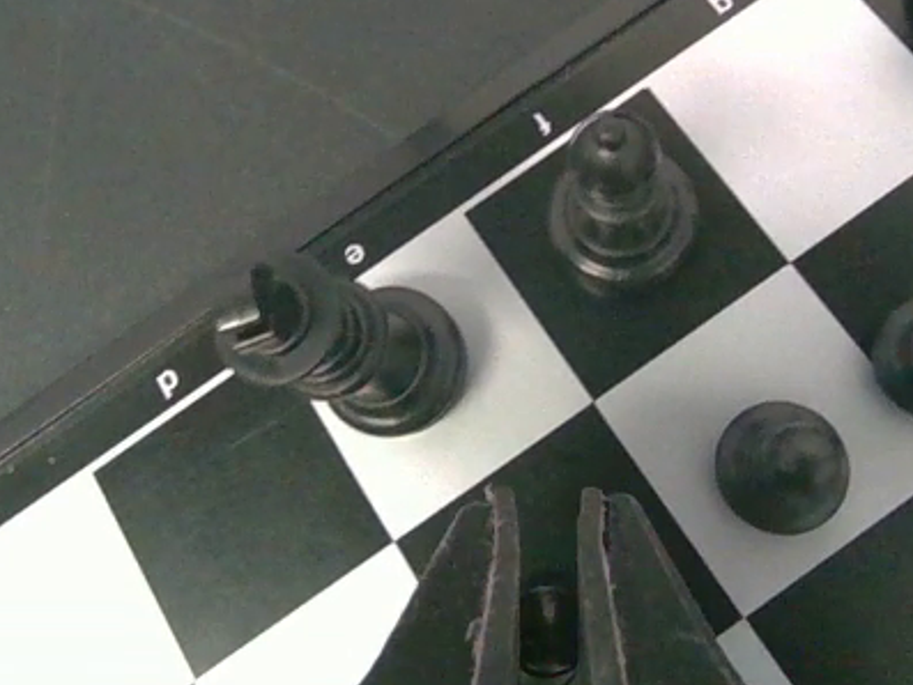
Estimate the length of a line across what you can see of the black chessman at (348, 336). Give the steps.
Physical size ≈ 1.3 cm
Edges: (321, 399), (368, 290)
Apparent size = √((368 − 321)² + (399 − 290)²) = 119 px
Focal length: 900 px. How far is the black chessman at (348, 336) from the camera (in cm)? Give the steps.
Distance = focal length × physical size ÷ apparent size = 900 × 1.3 ÷ 119 = 9.8 cm
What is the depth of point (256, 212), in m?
0.148
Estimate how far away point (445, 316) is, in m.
0.116
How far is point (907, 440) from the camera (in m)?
0.110
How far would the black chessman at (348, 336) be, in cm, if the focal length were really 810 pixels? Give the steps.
Distance = focal length × physical size ÷ apparent size = 810 × 1.3 ÷ 119 = 8.8 cm
